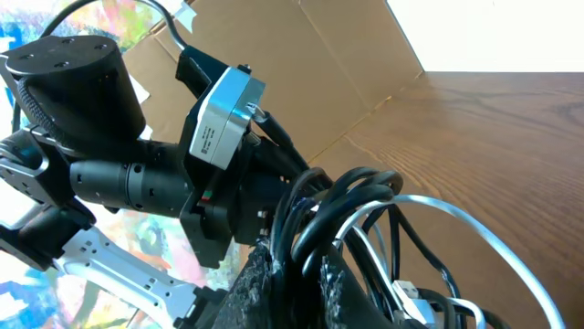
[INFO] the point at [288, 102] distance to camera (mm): 949
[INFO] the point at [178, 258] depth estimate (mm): 1056
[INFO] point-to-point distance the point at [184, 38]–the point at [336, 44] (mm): 454
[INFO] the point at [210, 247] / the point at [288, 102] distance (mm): 799
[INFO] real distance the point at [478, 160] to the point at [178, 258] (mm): 970
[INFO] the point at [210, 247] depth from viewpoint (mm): 190
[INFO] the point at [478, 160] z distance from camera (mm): 531
